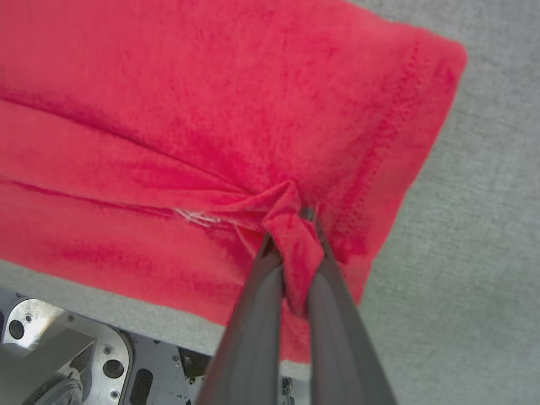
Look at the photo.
Not the pixel distance, the real one: how far is the surface at <28, 54> from the surface at <425, 314>?
1) 0.199 metres
2) 0.425 metres
3) 0.291 metres
1) 0.199 metres
Any idea how far the surface at <80, 242> is from the surface at <188, 157>?
1) 0.064 metres
2) 0.102 metres
1) 0.064 metres
Farther one, the surface at <75, 360> or the surface at <188, 157>?
1) the surface at <188, 157>
2) the surface at <75, 360>
2) the surface at <75, 360>
Depth reading at the surface at <425, 314>?
1) 0.226 metres
2) 0.429 metres
3) 0.119 metres
4) 0.063 metres
3) 0.119 metres
How far from the surface at <464, 287> is the surface at <150, 212>?
1) 0.139 metres
2) 0.293 metres
1) 0.139 metres
Estimate the distance between the camera and the surface at <150, 212>.
1) 0.056 metres
2) 0.115 metres
3) 0.027 metres
2) 0.115 metres
Could you estimate how far the surface at <28, 54> is from the camera?
1) 0.109 metres
2) 0.211 metres
3) 0.406 metres
4) 0.784 metres
1) 0.109 metres
